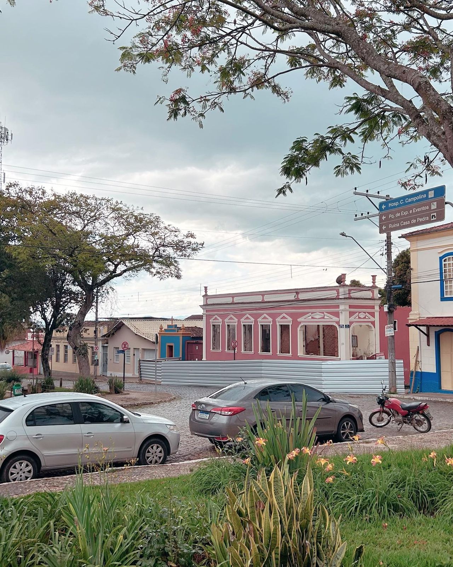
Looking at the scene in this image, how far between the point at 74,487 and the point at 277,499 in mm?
1759

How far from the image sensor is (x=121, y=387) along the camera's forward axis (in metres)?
27.9

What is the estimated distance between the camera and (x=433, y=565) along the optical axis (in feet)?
13.3

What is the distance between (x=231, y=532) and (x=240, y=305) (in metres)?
37.1

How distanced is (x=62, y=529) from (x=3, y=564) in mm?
973

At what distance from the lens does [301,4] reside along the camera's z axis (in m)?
9.09

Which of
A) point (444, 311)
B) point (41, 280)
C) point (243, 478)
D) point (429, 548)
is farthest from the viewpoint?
point (41, 280)

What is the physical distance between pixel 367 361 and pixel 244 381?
646 inches

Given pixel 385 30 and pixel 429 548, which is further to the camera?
pixel 385 30

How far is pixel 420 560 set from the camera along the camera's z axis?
418 centimetres

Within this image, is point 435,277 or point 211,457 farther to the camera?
point 435,277

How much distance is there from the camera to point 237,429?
35.8 feet

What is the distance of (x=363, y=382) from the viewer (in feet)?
88.4

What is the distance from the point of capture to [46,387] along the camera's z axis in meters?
25.7

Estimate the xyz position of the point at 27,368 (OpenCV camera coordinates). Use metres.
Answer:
(-23.85, 10.17, 63.19)

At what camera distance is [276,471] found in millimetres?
3932

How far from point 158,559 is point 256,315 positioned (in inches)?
1408

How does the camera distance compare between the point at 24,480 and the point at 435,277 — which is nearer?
the point at 24,480

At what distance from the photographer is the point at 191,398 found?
26.0m

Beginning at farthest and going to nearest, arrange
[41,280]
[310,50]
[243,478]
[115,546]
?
[41,280], [310,50], [243,478], [115,546]

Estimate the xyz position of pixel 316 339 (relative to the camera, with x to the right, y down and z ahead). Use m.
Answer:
(6.39, 3.97, 37.50)

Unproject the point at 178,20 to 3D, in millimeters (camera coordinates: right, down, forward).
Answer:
(-853, -4668, 9367)

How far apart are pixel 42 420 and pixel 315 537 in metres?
6.92
